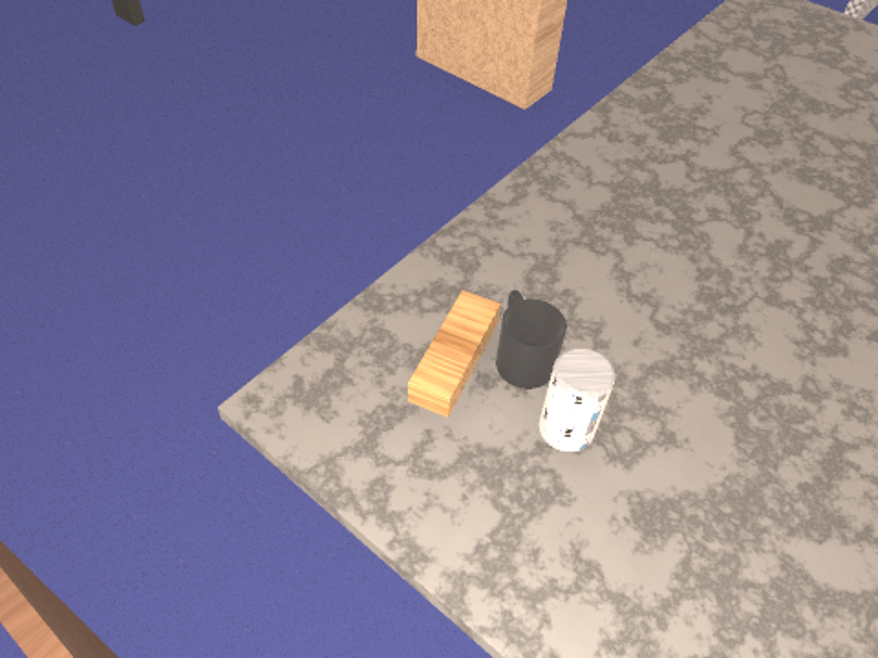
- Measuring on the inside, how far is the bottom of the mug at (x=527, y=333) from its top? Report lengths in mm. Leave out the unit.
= 81
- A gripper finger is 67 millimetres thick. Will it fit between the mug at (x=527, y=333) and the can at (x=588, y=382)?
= No
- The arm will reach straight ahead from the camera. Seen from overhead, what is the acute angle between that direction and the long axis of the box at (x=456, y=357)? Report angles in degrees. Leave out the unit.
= 22
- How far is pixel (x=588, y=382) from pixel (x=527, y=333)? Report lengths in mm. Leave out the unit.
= 183
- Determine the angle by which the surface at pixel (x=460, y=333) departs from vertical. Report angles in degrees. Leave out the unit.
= 90
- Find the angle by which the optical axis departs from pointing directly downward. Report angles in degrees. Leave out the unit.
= 39
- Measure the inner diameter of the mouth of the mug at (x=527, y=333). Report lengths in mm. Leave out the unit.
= 70
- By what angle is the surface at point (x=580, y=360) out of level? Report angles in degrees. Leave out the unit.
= 1
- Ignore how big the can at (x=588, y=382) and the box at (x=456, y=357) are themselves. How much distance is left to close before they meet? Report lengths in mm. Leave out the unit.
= 101
